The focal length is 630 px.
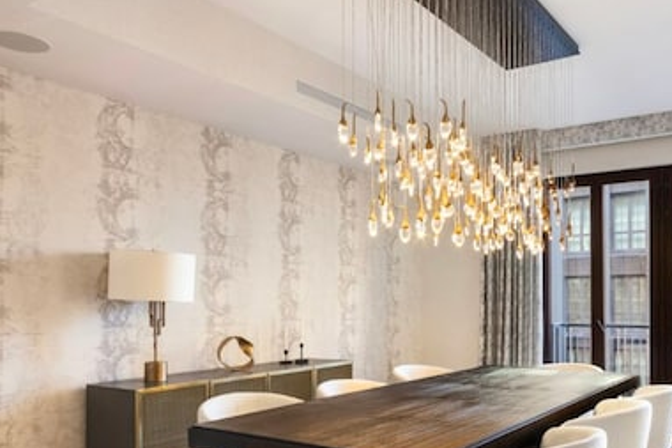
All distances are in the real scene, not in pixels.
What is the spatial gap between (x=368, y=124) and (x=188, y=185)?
139cm

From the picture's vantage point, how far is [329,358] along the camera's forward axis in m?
5.37

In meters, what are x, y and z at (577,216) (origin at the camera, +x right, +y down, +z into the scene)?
(2.31, -0.07, 5.79)

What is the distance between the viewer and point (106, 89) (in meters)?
3.88

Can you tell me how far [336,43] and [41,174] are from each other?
72.9 inches

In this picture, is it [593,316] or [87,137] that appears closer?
[87,137]

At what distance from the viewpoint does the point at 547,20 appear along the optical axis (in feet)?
11.3

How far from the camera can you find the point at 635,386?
3.61m

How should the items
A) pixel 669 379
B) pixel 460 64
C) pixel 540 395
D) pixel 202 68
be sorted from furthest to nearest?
pixel 669 379 > pixel 460 64 > pixel 202 68 > pixel 540 395

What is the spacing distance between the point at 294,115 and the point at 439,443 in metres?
2.79

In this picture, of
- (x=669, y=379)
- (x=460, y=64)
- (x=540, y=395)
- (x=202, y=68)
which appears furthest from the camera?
(x=669, y=379)

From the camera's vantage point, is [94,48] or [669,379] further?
[669,379]

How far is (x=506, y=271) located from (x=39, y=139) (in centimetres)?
397

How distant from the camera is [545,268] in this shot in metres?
5.80

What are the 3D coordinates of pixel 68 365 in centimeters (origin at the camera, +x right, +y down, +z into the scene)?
(-148, 80, 371)

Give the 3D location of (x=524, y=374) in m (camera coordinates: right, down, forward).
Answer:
(1.18, 0.94, 3.76)

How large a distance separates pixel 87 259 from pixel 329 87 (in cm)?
186

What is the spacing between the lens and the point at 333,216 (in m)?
5.62

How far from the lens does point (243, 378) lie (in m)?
4.02

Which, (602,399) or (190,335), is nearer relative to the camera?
(602,399)

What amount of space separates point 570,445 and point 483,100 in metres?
3.49

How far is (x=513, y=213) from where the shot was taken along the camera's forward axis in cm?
369

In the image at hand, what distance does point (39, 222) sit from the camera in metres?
3.67
